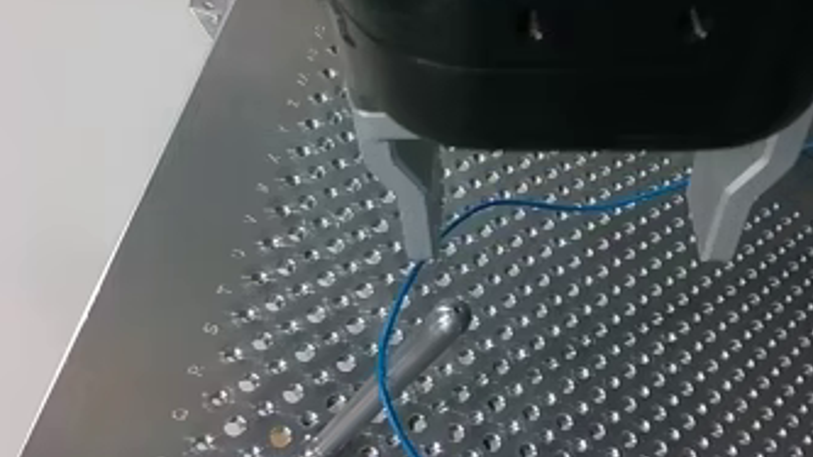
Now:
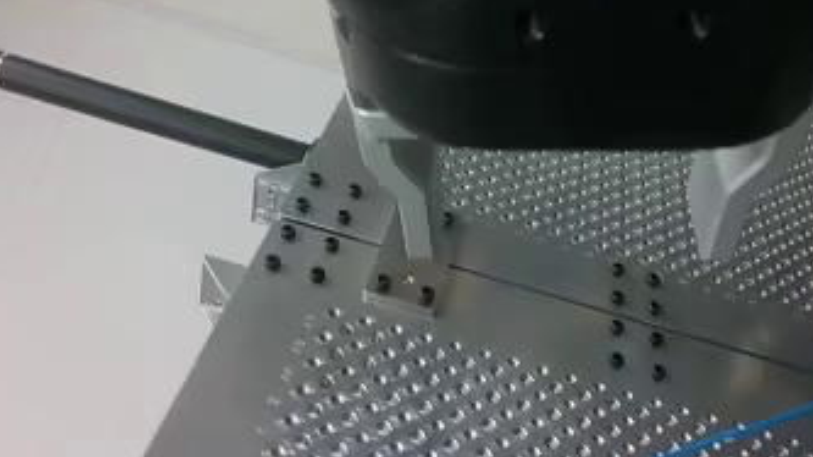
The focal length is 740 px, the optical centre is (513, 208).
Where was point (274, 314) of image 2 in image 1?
[283, 18]
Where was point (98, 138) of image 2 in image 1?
out of view
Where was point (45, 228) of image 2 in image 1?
out of view
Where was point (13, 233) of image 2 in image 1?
out of view
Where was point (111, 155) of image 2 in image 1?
out of view
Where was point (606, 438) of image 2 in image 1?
[597, 174]
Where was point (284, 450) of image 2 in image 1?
[306, 149]
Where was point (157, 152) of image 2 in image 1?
out of view
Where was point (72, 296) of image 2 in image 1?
out of view
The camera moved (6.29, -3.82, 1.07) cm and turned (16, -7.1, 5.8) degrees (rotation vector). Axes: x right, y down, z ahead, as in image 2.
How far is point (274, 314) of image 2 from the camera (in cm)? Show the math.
In image 1: (283, 18)
Lens distortion: small
With the camera's turn undone = (283, 18) rotated by (-16, 7.1, -5.8) degrees = (379, 249)
Shift in x = 379 - 274 = 105 px
Pixels from centre = 379 - 513 = -134 px
Depth = (focal length * move right - pixels from centre * move ahead) / shift = (740 * 6.29 - (-134) * 1.07) / 105 = (4654.6 - (-143.38)) / 105 = 4797.98 / 105 = 45.7 cm
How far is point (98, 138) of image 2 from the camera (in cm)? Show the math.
In image 1: out of view, so can't triangulate
Depth by eye ~ 164.1 cm
